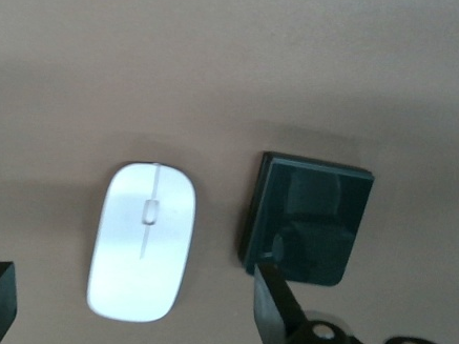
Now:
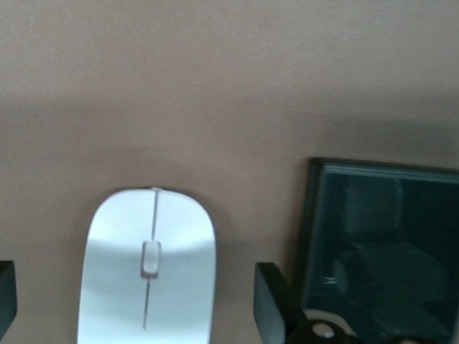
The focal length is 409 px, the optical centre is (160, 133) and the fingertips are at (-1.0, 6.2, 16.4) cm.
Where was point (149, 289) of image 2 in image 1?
[147, 232]
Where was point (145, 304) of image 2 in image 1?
[143, 242]
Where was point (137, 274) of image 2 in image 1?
[139, 222]
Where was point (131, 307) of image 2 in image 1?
[133, 244]
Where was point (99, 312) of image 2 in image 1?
[110, 247]
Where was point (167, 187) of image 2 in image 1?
[164, 163]
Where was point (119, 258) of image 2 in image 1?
[128, 210]
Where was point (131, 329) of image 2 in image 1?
[131, 259]
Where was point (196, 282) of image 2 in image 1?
[180, 230]
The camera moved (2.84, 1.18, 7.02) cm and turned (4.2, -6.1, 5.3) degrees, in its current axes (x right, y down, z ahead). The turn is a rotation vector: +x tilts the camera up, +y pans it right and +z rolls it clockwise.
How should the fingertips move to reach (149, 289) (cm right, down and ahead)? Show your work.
In image 1: (147, 232)
Lens distortion: small
With the camera's turn undone = (147, 232) rotated by (-4.2, 6.1, -5.3) degrees = (202, 264)
Disparity in x = 202 - 149 = 53 px
Pixels from centre = 202 - 160 = 42 px
Depth = (focal length * move right - pixels from centre * move ahead) / disparity = (409 * 2.84 - 42 * 7.02) / 53 = (1161.56 - 294.84) / 53 = 866.72 / 53 = 16.4 cm
Right of the camera = (x - centre x) * depth / focal length = (149 - 160) * 16.4 / 409 = -0.4 cm
Down from the camera = (y - centre y) * depth / focal length = (289 - 133) * 16.4 / 409 = 6.3 cm
Offset = (right, down, depth) - fingertips = (-0.4, 6.3, 16.4) - (-1.0, 6.2, 16.4) = (0.6, 0.1, 0.0) cm
Between the fingers? yes
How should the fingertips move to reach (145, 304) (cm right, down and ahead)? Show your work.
In image 1: (143, 242)
Lens distortion: small
With the camera's turn undone = (143, 242) rotated by (-4.2, 6.1, -5.3) degrees = (198, 274)
Disparity in x = 198 - 145 = 53 px
Pixels from centre = 198 - 160 = 38 px
Depth = (focal length * move right - pixels from centre * move ahead) / disparity = (409 * 2.84 - 38 * 7.02) / 53 = (1161.56 - 266.76) / 53 = 894.8 / 53 = 16.9 cm
Right of the camera = (x - centre x) * depth / focal length = (145 - 160) * 16.9 / 409 = -0.6 cm
Down from the camera = (y - centre y) * depth / focal length = (304 - 133) * 16.9 / 409 = 7.1 cm
Offset = (right, down, depth) - fingertips = (-0.6, 7.1, 16.9) - (-1.0, 6.2, 16.4) = (0.4, 0.9, 0.5) cm
Between the fingers? yes
